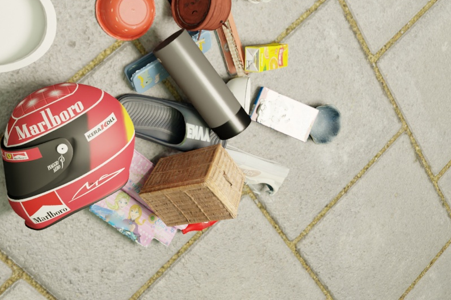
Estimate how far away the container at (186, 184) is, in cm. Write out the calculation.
Edge pixels: (142, 185), (244, 184)
True size parallel to the image plane ≈ 21.4 cm
Size in pixels = √((244 - 142)² + (185 - 184)²) = 102 px
Focal length ≈ 520 px
Depth = focal length · true size / size in pixels = 520 · 21.4 / 102 = 109.1 cm
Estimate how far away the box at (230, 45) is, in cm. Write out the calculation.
Edge pixels: (225, 21), (242, 76)
True size parallel to the image plane ≈ 13.3 cm
Size in pixels = √((242 - 225)² + (76 - 21)²) = 58 px
Depth = focal length · true size / size in pixels = 520 · 13.3 / 58 = 119.2 cm
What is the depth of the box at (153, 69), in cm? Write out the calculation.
Edge pixels: (129, 82), (210, 33)
True size parallel to the image plane ≈ 20.5 cm
Size in pixels = √((210 - 129)² + (82 - 33)²) = 95 px
Depth = focal length · true size / size in pixels = 520 · 20.5 / 95 = 112.2 cm
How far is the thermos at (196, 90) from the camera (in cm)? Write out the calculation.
Edge pixels: (166, 38), (238, 134)
True size parallel to the image plane ≈ 25.1 cm
Size in pixels = √((238 - 166)² + (134 - 38)²) = 120 px
Depth = focal length · true size / size in pixels = 520 · 25.1 / 120 = 108.8 cm
